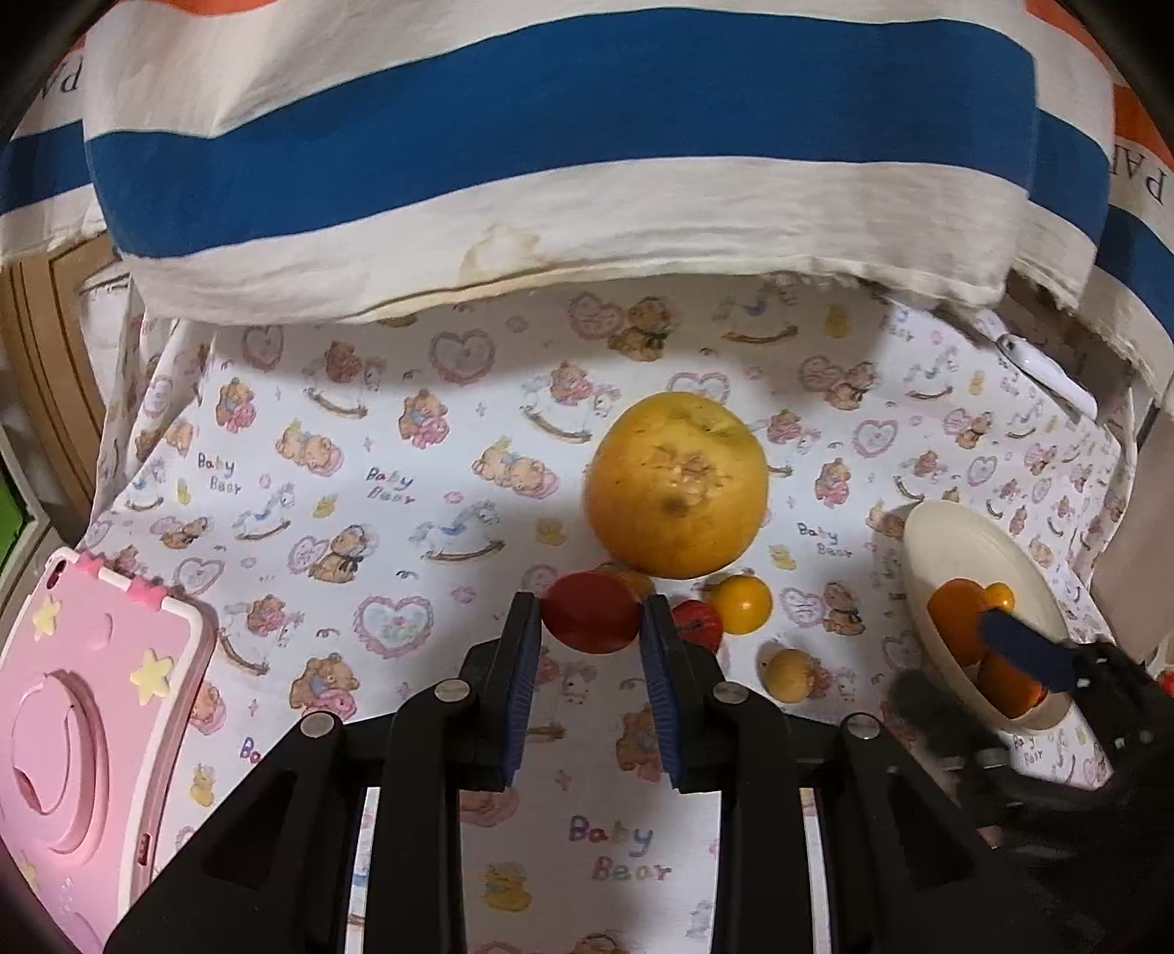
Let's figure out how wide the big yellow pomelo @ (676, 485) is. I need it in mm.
82 mm or so.
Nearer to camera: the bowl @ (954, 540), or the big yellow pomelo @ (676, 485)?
It's the big yellow pomelo.
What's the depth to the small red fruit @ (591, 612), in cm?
Depth: 11.8 cm.
